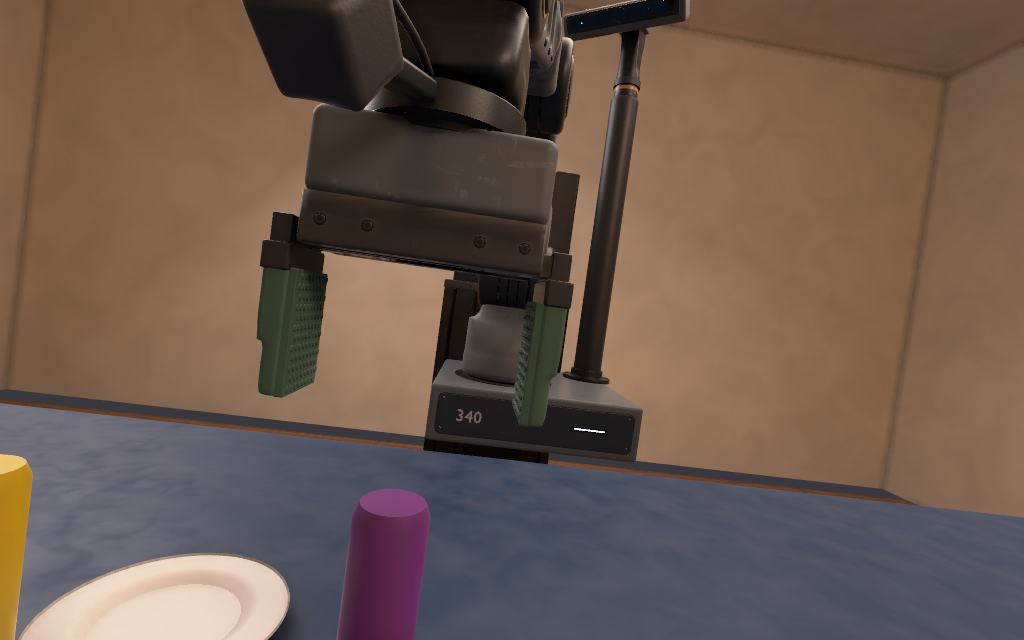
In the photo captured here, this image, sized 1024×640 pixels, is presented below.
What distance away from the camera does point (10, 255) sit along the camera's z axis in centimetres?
294.2

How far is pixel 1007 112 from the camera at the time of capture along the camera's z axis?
2968 mm

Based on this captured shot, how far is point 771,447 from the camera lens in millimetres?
3412

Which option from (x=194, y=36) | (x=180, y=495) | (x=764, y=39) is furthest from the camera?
(x=764, y=39)

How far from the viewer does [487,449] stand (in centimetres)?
95.4

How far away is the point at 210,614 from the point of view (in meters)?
0.25

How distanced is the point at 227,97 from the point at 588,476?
354.5 centimetres

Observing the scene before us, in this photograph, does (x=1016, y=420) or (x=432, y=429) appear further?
(x=1016, y=420)

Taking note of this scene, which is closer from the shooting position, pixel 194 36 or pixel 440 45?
pixel 440 45

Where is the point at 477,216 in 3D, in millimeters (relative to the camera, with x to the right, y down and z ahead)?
(-13, -40, 185)

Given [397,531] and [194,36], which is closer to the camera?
[397,531]

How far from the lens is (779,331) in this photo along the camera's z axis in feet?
11.11

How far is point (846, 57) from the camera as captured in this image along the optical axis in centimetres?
333.2

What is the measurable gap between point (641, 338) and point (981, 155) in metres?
2.47

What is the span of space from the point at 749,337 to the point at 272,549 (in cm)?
356.4

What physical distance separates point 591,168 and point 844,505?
2.95m

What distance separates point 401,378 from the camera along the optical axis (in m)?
3.21

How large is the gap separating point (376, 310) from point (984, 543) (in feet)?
9.94

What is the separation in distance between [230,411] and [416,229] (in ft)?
11.55

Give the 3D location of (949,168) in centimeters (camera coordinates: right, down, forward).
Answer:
(303.2, -105.0, 329.9)

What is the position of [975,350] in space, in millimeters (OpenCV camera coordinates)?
(2891, 190, 2968)

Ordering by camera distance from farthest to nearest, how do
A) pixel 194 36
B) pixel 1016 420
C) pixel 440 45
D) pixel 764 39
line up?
pixel 764 39, pixel 194 36, pixel 1016 420, pixel 440 45

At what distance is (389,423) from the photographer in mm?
3210
